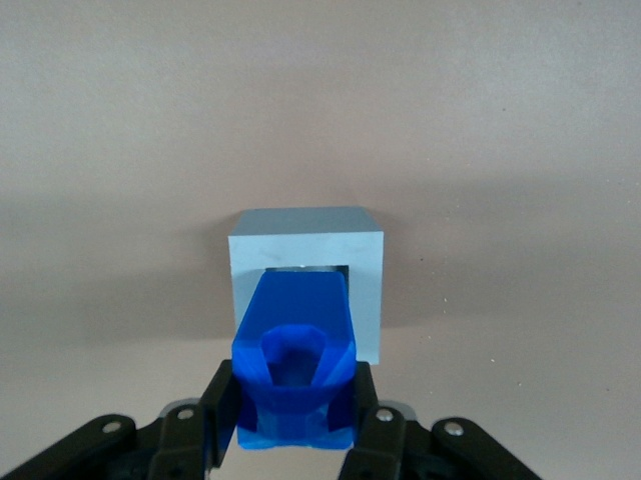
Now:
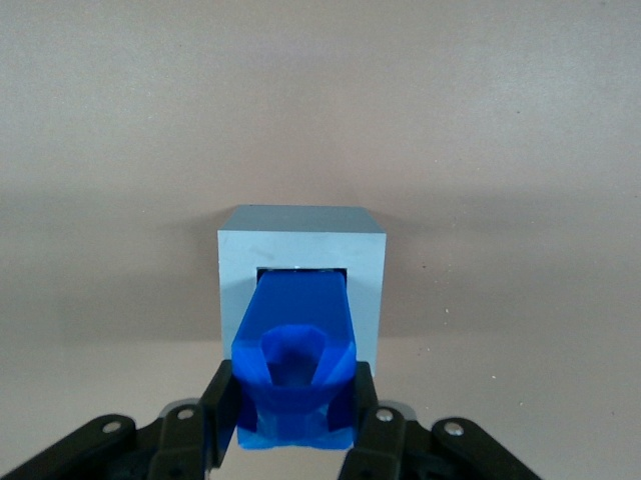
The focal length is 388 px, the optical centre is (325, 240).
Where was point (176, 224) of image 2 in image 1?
[187, 230]
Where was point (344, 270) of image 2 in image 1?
[345, 267]
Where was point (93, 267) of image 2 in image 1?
[111, 274]
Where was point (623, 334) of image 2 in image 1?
[613, 314]
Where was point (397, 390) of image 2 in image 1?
[400, 377]
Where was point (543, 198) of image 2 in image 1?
[531, 189]
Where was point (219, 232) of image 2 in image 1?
[230, 238]
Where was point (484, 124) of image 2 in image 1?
[472, 122]
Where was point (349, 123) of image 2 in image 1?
[344, 128]
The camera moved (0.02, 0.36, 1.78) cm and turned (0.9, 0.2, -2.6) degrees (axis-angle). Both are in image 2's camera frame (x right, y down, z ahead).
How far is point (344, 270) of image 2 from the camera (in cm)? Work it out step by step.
Match in image 1: (345, 267)
Lens distortion: small
Without the rotation = (345, 267) rotated by (-0.9, -0.2, 2.6) degrees = (342, 274)
Disparity in y = 274 - 270 = 4 px, too small to triangulate
Estimated depth ≈ 21.9 cm
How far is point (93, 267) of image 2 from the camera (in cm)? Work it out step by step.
Match in image 1: (111, 274)
Lens distortion: small
Without the rotation = (111, 274) rotated by (-0.9, -0.2, 2.6) degrees = (107, 270)
Disparity in x = 107 - 93 = 14 px
Pixels from centre = 107 - 325 = -218 px
Depth = (focal length * move right - pixels from centre * move ahead) / disparity = (388 * 0.02 - (-218) * 1.78) / 14 = (7.76 - (-388.04)) / 14 = 395.8 / 14 = 28.3 cm
